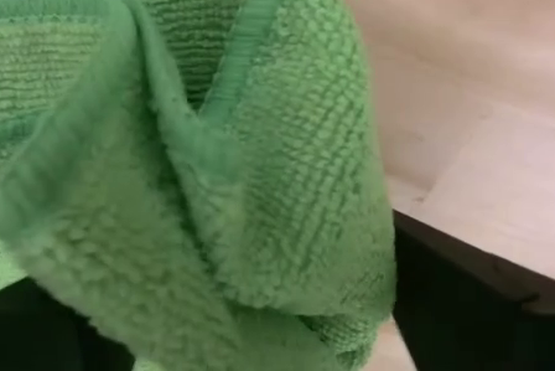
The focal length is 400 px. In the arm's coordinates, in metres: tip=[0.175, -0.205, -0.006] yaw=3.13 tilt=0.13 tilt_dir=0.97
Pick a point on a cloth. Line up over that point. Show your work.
Cloth: pixel (149, 148)
Spot straight below the gripper: (271, 217)
Offset right in the image ≈ -0.024 m
Offset up in the image ≈ 0.031 m
Image right, in the arm's axes = (cos(yaw), sin(yaw)) = (cos(3.13), sin(3.13)) = (-1.000, 0.012)
Image up, in the arm's axes = (-sin(yaw), cos(yaw)) = (-0.012, -1.000)
Move = offset right × image right + offset up × image up = -0.024 × (-1.000, 0.012) + 0.031 × (-0.012, -1.000) = (0.024, -0.031) m
Target = tip + move = (0.175, -0.205) + (0.024, -0.031) = (0.199, -0.236) m
Length of the move = √(0.024² + (-0.031)²) = 0.039 m
Lined up already (within 0.02 m)? 0.039 ≥ 0.02, so no
